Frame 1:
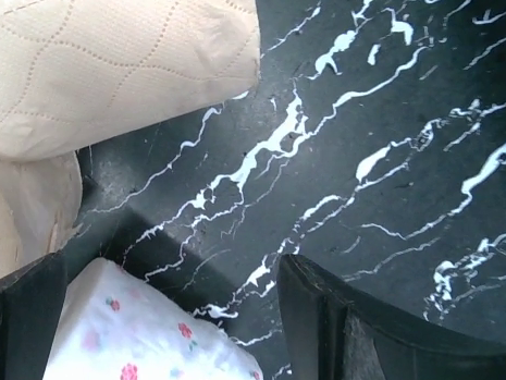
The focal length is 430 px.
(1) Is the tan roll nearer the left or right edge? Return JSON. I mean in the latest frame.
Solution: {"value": "left"}
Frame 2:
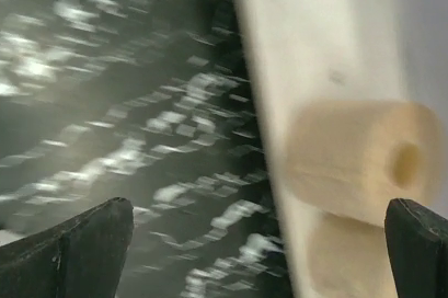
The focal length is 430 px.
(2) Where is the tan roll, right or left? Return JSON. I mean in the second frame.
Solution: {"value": "right"}
